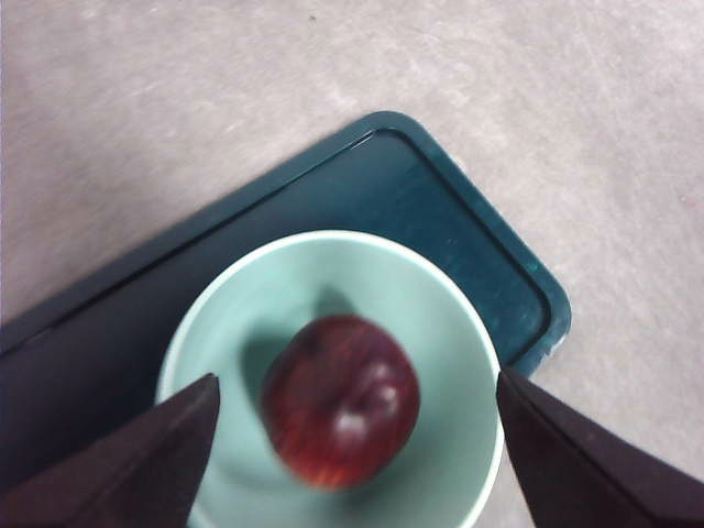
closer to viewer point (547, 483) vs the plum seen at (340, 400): Point (547, 483).
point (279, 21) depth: 11.9 inches.
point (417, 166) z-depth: 11.2 inches.
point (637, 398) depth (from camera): 10.6 inches.
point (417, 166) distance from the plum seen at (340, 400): 6.2 inches.
